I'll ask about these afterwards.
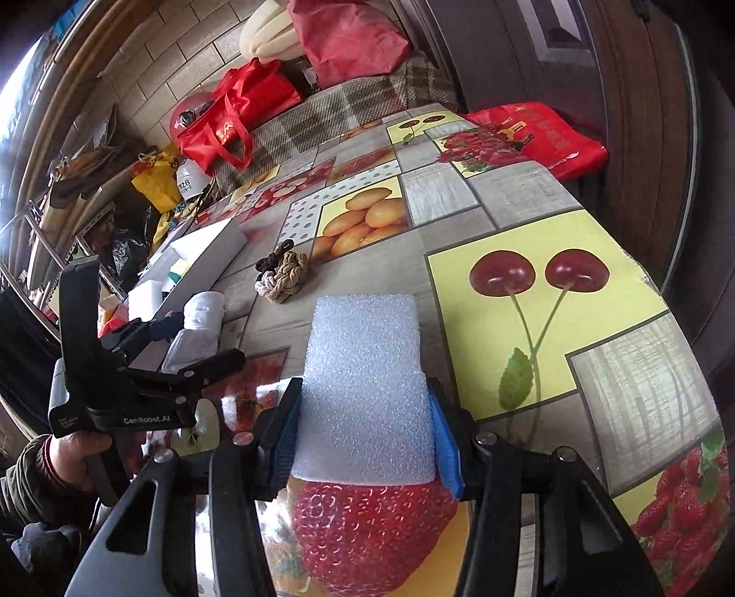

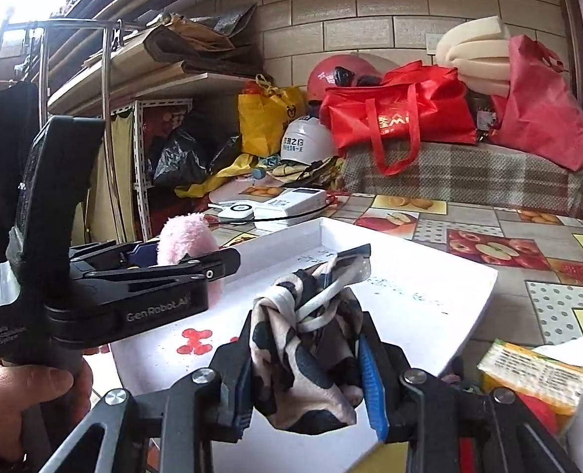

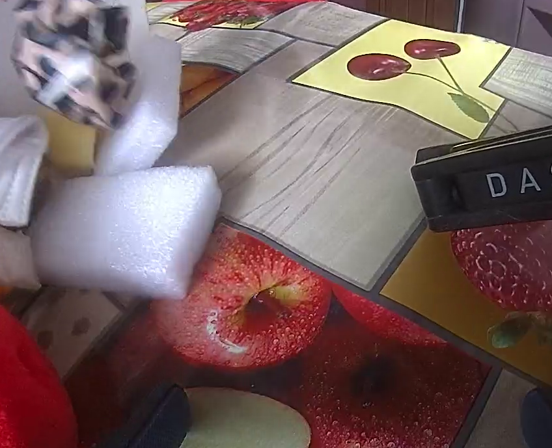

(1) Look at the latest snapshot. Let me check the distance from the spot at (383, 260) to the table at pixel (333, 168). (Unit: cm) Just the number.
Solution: 5.4
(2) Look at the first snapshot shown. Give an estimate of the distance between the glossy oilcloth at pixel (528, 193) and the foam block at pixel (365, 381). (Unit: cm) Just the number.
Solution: 19.0
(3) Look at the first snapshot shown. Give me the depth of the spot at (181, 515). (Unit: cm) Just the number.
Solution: 4.7
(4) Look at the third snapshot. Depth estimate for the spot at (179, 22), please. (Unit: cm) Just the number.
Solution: 36.9
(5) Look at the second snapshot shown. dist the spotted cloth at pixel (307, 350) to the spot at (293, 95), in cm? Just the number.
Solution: 107.8
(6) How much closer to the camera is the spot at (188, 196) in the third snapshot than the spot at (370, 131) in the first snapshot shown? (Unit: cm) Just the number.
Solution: 33.1
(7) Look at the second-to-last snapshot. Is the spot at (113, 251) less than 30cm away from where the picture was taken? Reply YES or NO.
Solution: YES.
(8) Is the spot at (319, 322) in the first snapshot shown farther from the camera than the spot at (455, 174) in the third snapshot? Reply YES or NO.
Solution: YES.
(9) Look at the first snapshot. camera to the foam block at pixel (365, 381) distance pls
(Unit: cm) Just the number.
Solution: 10.9
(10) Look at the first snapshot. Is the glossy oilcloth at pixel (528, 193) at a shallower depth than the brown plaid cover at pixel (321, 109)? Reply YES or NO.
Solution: YES.
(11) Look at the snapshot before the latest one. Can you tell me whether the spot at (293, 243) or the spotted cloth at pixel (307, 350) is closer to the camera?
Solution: spotted cloth at pixel (307, 350)
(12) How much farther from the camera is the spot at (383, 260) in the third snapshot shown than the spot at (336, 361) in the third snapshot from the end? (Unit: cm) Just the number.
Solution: 2.1
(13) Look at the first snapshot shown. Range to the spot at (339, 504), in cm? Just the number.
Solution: 10.8
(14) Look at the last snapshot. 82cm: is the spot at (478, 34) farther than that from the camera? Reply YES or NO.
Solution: NO.
